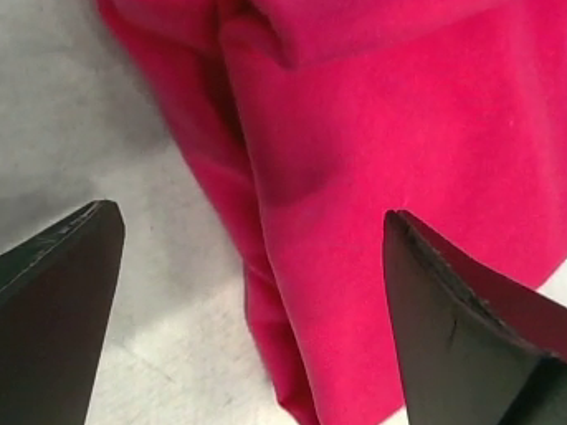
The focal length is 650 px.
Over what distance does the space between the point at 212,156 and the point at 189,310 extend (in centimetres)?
5.7

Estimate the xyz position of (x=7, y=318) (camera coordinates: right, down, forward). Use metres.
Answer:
(-0.038, 0.014, 0.090)

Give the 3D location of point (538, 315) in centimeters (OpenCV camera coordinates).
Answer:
(3.3, 1.3, 8.7)

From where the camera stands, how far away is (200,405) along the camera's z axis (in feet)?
0.740

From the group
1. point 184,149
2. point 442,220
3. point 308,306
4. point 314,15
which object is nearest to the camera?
point 314,15

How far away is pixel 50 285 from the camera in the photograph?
10.6 cm

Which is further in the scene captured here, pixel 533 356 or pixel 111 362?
pixel 111 362

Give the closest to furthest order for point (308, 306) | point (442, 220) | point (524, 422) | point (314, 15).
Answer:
1. point (524, 422)
2. point (314, 15)
3. point (308, 306)
4. point (442, 220)

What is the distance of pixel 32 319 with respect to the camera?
3.91 inches

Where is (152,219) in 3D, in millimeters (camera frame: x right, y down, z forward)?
(-35, 2, 175)

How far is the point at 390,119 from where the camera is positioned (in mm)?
180

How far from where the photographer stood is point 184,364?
0.210m

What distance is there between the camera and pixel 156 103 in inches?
6.24

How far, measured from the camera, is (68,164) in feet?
0.495

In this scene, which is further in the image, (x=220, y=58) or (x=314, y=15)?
(x=220, y=58)

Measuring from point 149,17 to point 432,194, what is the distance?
0.111 meters

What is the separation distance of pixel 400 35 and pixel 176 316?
0.357ft

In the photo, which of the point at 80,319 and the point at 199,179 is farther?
the point at 199,179

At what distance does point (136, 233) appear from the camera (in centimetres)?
17.4

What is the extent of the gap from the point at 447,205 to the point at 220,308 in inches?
3.14

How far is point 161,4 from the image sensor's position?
0.411 ft

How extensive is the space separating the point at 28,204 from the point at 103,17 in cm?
4.6

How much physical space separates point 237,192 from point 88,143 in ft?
0.137
